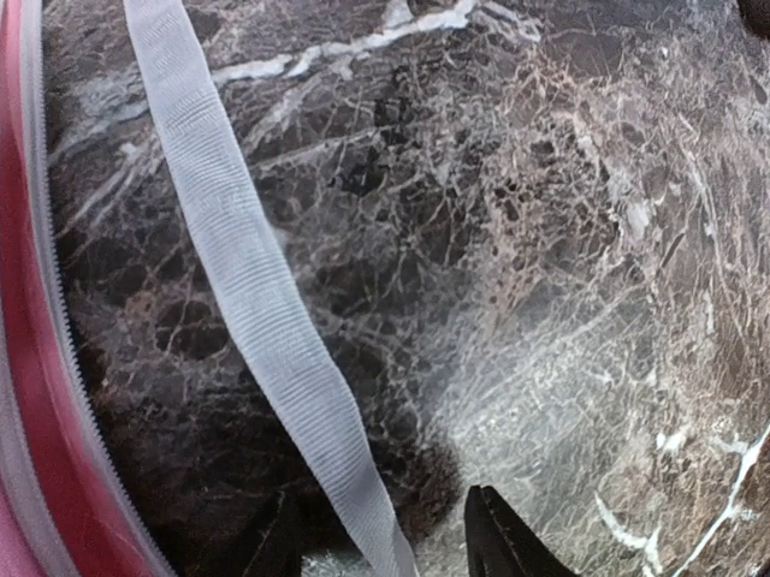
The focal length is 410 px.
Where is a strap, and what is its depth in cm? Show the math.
Location: (279, 343)
Endpoints: (220, 309), (292, 278)
Apparent size = sqrt((292 - 220)^2 + (309 - 278)^2) = 78 px
True size ≈ 1.9 cm
Depth = focal length * true size / apparent size = 410 * 1.9 / 78 = 10.0 cm
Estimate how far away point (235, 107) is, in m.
0.095
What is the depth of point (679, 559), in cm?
11.6
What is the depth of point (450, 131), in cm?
10.3
